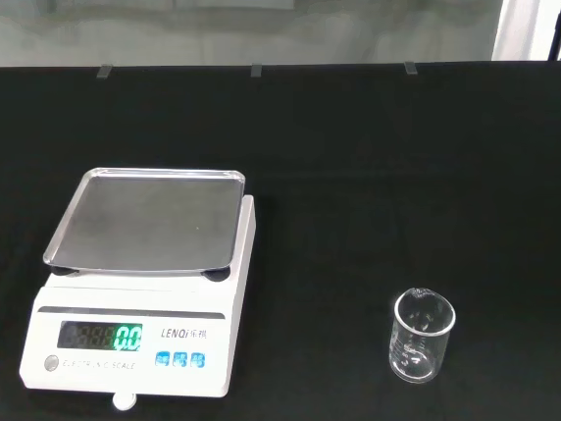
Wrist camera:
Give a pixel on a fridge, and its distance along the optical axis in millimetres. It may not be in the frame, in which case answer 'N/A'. N/A
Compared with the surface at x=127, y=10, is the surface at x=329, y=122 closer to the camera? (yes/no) yes
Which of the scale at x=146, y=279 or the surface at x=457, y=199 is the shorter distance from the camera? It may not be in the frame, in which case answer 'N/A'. the scale at x=146, y=279
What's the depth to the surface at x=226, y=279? 581mm
